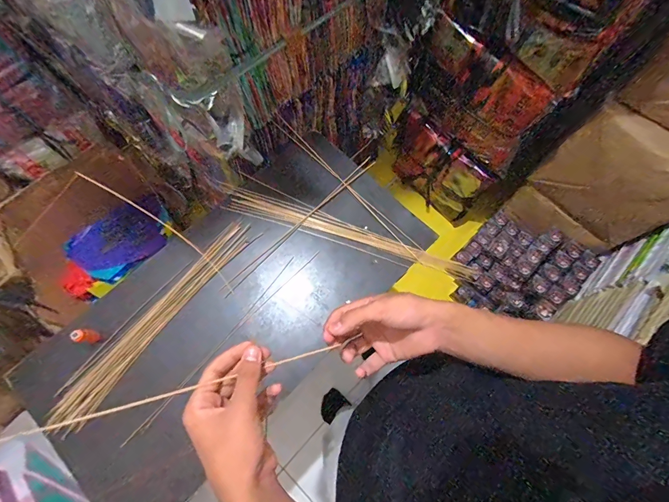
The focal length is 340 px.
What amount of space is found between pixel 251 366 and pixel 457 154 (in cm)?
116.0

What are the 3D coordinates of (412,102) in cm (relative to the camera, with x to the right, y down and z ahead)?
(30.0, -57.0, 130.5)

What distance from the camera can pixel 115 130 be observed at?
1.396 meters

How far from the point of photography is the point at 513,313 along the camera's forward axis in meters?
1.297

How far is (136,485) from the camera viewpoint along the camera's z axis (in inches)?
24.80

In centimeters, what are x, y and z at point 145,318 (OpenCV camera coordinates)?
(-39.2, 14.0, 70.7)

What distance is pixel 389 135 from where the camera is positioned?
1508 mm

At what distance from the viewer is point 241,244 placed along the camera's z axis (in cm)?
73.2

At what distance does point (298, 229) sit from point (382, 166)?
1.021 m

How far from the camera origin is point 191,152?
0.931m

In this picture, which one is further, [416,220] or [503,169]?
[503,169]

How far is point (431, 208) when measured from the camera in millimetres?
1600

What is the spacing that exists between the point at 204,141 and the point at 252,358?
2.222ft

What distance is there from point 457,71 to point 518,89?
0.665ft

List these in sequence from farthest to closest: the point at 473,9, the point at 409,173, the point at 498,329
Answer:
the point at 409,173 > the point at 473,9 > the point at 498,329

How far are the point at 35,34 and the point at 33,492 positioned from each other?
4.214 feet

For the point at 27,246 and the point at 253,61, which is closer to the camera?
the point at 253,61

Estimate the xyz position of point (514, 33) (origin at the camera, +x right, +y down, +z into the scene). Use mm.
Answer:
(424, -513, 801)

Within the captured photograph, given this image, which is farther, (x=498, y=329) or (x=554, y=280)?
(x=554, y=280)

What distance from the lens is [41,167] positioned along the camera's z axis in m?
1.327

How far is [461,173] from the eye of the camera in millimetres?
1320

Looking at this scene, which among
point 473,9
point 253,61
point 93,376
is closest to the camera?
point 93,376

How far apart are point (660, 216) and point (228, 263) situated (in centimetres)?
124.8
